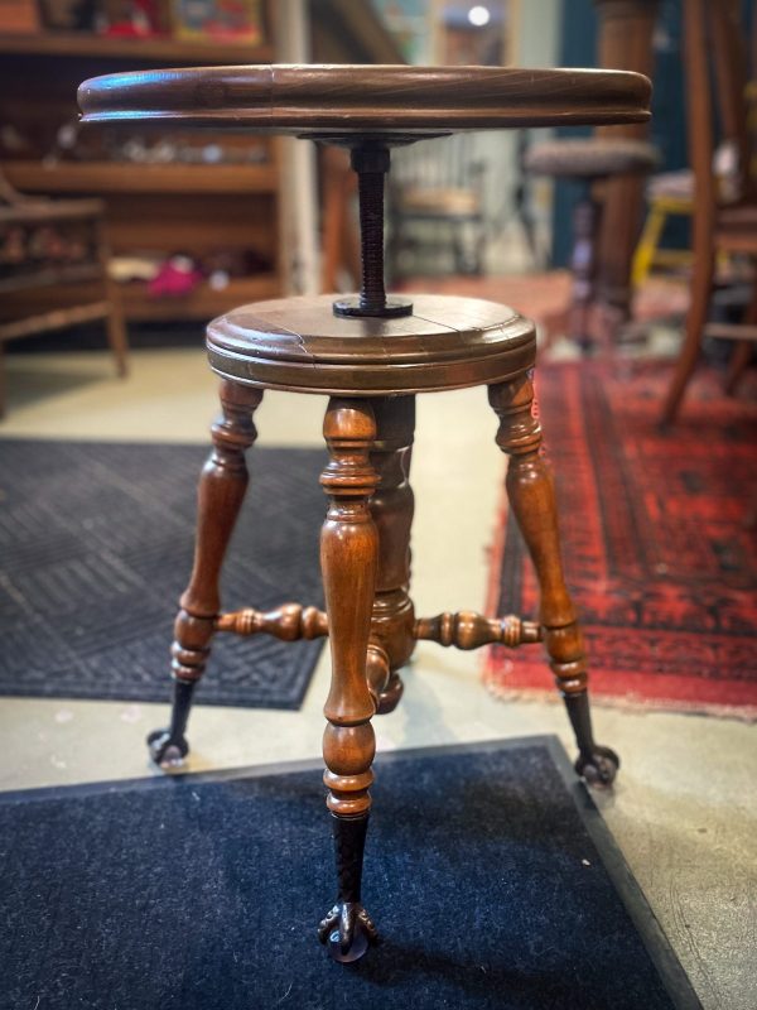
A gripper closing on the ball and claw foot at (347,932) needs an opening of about 3.8 centimeters.
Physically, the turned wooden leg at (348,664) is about 32.9 centimeters in length.
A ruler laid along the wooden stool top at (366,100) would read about 30.3 centimeters.
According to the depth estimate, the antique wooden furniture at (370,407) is 70.6 centimeters from the camera.
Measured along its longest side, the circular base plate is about 4.9 centimeters.
